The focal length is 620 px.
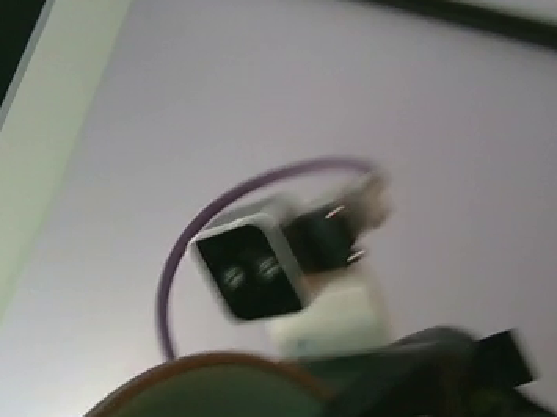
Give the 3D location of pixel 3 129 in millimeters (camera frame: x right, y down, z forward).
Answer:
(-540, -156, 1176)

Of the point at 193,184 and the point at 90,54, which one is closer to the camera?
the point at 193,184

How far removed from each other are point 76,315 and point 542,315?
0.671m

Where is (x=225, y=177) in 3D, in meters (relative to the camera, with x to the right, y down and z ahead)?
(-0.082, -0.046, 0.931)

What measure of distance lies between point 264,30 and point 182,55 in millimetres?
136

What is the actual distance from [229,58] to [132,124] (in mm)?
187

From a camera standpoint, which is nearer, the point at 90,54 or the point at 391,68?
the point at 391,68

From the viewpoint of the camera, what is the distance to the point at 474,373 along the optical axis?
0.282 meters

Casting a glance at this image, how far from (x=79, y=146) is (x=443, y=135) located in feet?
1.863

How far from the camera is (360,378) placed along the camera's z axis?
0.207 metres

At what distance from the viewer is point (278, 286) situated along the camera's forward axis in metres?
0.236

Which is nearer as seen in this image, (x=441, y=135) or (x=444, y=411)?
(x=444, y=411)

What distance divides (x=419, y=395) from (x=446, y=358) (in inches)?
0.63

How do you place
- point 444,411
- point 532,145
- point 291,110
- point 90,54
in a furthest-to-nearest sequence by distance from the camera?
point 90,54 > point 291,110 > point 532,145 > point 444,411

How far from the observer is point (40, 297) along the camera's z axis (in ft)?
3.124

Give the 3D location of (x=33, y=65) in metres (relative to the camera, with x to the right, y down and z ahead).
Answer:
(-0.489, -0.286, 1.202)

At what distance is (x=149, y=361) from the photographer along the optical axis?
900 millimetres

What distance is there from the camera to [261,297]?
0.241 meters

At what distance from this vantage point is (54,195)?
38.77 inches

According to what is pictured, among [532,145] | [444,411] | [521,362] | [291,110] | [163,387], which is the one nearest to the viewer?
[163,387]

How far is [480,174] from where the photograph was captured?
2.840 feet

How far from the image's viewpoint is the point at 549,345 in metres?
0.815

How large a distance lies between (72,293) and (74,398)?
16.1 centimetres
